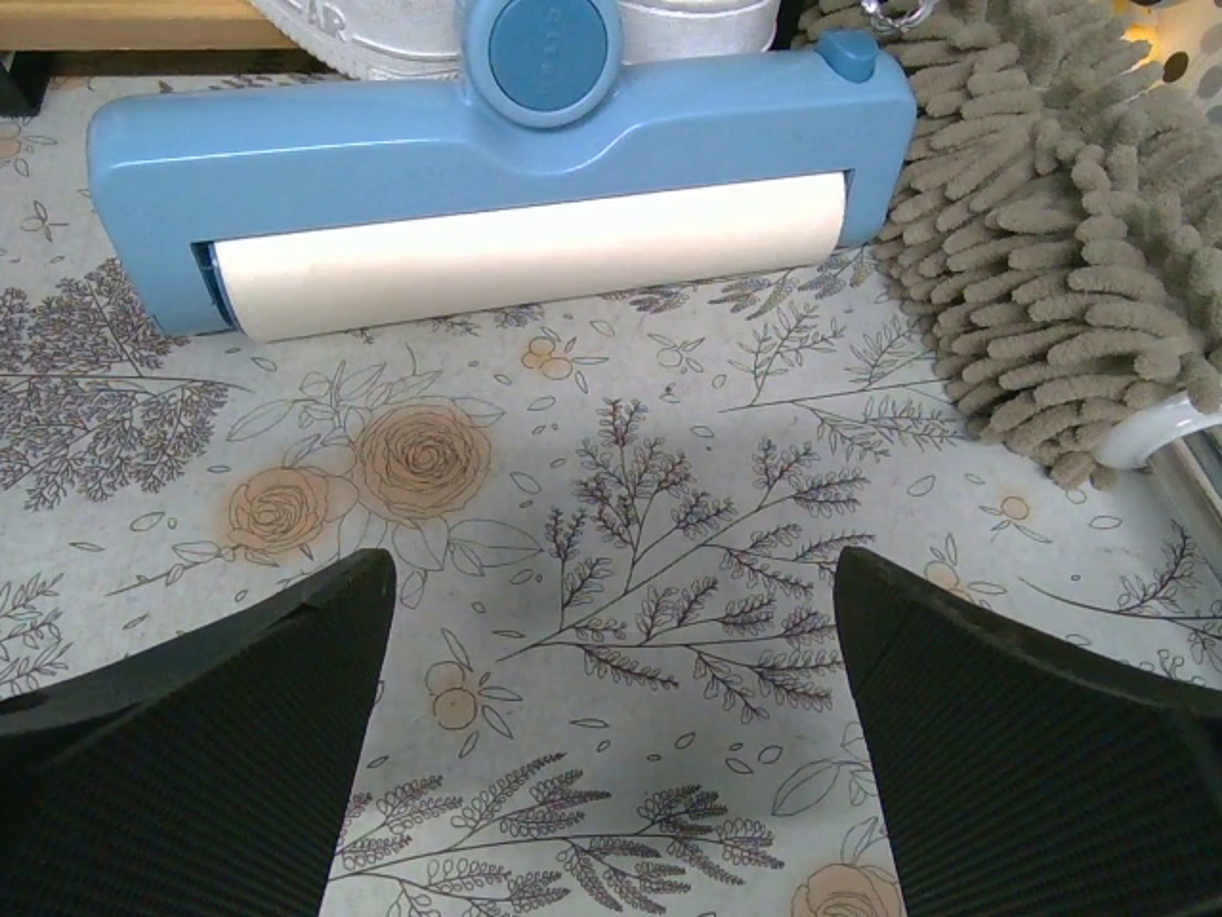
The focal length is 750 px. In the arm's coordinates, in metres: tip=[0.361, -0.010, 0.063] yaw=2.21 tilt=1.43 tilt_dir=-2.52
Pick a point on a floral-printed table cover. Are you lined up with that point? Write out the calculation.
Floral-printed table cover: at (617, 488)
Where the gripper would land if lowered straight down: (598, 632)
Error right in the image ≈ 0.005 m
Error up in the image ≈ 0.040 m
Image right, in the arm's axes = (cos(yaw), sin(yaw)) = (cos(2.21), sin(2.21)) = (-0.597, 0.803)
Image up, in the arm's axes = (-sin(yaw), cos(yaw)) = (-0.803, -0.597)
Move = error right × image right + error up × image up = 0.005 × (-0.597, 0.803) + 0.040 × (-0.803, -0.597) = (-0.035, -0.020) m
Target = tip + move = (0.361, -0.010) + (-0.035, -0.020) = (0.326, -0.030) m
Length of the move = √((-0.035)² + (-0.020)²) = 0.040 m
Lined up (within 0.02 m)? 0.040 ≥ 0.02, so no
